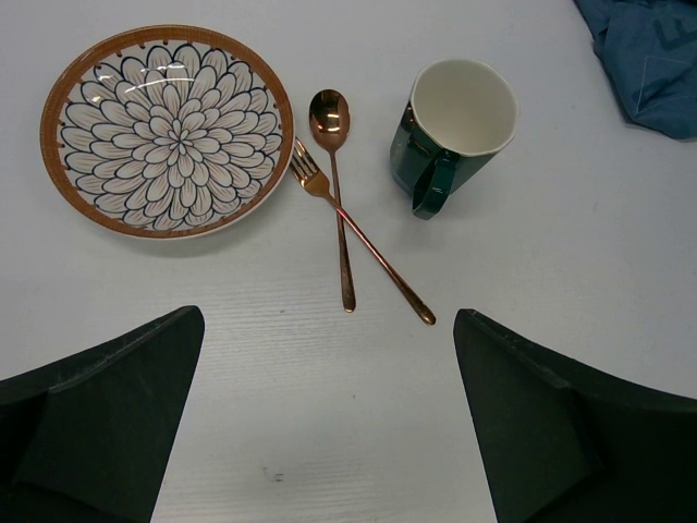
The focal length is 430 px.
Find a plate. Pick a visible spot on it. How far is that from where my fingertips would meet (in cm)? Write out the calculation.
Where the fingertips would meet: at (328, 317), depth ≈ 14.9 cm
Plate: at (167, 129), depth ≈ 38.9 cm
Ahead = object depth − fingertip depth = 38.9 − 14.9 = 24.0 cm
Right of the fingertips ≈ -15.7 cm
Down from the fingertips ≈ -14.5 cm
Distance = √(ahead² + right² + down²) = √(24.0² + (-15.7)² + (-14.5)²) = 32.1 cm
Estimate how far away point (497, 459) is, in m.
0.108
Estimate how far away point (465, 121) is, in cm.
32.6
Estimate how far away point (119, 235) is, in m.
0.359
